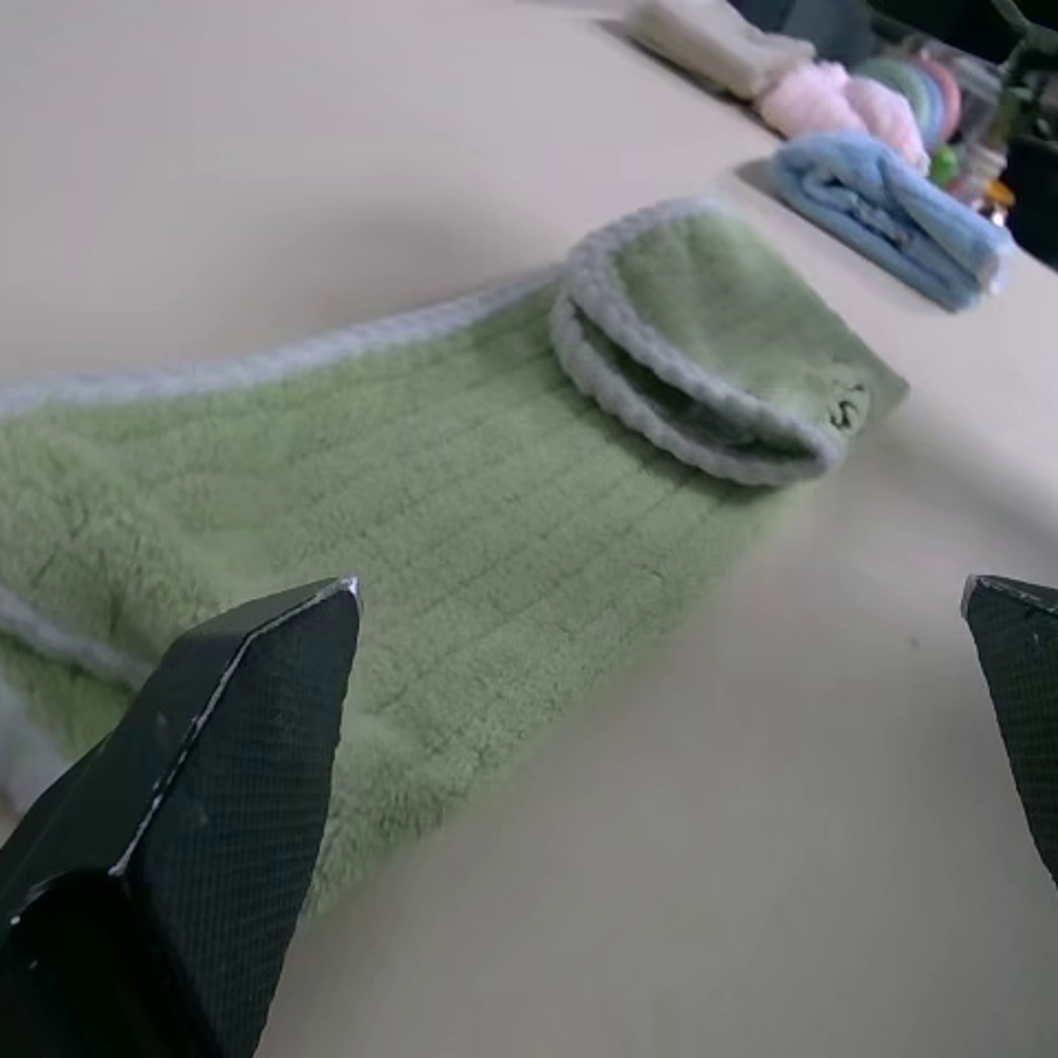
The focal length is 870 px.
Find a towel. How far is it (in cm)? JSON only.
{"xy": [845, 181], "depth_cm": 55.1}
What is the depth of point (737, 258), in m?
0.322
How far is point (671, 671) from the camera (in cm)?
20.3
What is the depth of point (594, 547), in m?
0.221
